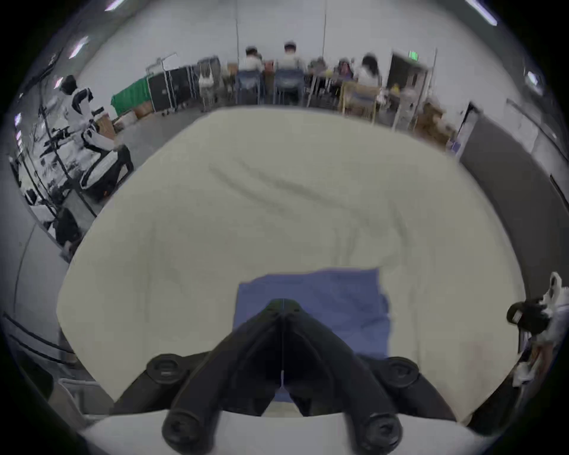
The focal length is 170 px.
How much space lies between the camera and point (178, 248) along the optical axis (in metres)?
0.298

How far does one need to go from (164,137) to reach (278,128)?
2.579m

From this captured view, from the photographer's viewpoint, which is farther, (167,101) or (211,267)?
(167,101)

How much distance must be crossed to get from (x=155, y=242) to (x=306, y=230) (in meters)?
0.335

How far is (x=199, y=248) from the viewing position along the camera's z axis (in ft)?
0.996

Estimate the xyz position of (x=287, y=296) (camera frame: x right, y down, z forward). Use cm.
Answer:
(0.5, 10.9, 25.9)

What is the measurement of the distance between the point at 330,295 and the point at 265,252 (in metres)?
0.139

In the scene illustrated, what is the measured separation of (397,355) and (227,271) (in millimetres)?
338

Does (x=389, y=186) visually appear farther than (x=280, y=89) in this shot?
No

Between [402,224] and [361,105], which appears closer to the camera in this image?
[402,224]

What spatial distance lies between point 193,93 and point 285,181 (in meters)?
5.941

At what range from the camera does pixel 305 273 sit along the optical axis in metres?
0.285

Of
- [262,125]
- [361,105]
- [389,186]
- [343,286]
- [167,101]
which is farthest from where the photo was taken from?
[167,101]

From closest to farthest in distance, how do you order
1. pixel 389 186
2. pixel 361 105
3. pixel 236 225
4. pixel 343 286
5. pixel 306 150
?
1. pixel 343 286
2. pixel 236 225
3. pixel 389 186
4. pixel 306 150
5. pixel 361 105

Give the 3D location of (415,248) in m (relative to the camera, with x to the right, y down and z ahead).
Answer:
(0.314, 0.049, 0.325)

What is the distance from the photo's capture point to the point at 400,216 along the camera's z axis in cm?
38.5

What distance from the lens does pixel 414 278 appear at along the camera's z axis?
0.281 m

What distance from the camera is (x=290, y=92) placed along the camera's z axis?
2.319 m

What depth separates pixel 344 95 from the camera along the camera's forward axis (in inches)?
76.44

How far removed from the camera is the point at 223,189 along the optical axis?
0.410 m

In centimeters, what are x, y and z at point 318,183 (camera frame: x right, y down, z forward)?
(9.0, -12.1, 43.7)

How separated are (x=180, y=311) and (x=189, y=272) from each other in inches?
2.93

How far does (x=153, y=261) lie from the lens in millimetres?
274
